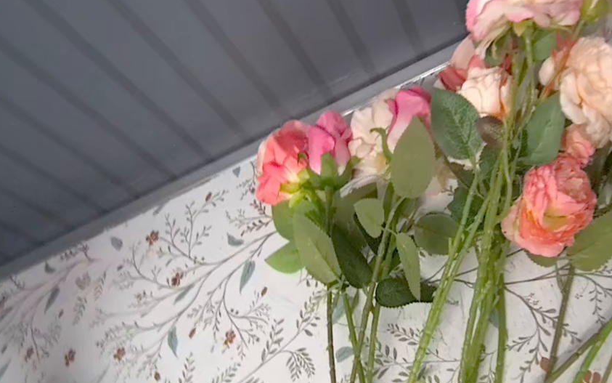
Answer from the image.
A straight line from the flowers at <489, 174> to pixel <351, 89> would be 25.2 centimetres long.
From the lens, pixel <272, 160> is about 48.5 centimetres away.
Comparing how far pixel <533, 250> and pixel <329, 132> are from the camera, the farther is pixel <329, 132>.
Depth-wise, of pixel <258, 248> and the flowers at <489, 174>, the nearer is the flowers at <489, 174>.
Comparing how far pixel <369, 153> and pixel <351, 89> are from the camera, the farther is pixel <351, 89>.
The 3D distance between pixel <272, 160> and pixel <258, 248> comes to 8.4 centimetres.
